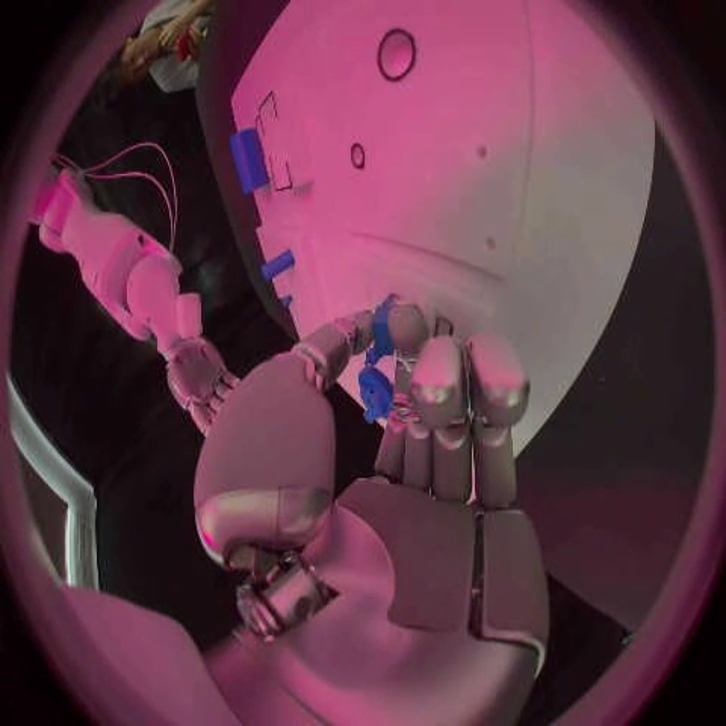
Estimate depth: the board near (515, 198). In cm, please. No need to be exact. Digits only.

6

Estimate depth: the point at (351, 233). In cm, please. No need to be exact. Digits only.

14

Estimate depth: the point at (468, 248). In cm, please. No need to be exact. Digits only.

8

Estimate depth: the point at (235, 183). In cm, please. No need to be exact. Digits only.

29

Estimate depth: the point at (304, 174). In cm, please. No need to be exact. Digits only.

13

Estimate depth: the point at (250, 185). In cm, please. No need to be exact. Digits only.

17

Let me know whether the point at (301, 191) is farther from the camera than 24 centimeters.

no

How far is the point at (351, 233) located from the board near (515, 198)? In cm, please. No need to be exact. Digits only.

11

